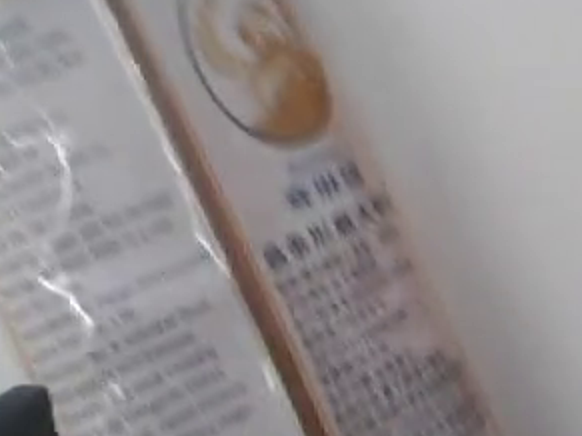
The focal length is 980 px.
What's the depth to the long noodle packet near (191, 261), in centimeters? I'd say 20.6cm.
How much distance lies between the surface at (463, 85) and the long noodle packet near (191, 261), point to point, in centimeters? Straight line: 10.2cm.
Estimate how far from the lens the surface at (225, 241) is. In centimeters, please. Estimated at 20.7cm.
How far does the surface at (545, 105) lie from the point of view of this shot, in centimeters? Depth: 27.4cm.
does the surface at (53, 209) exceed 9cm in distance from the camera Yep.
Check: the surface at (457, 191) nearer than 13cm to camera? Nope.
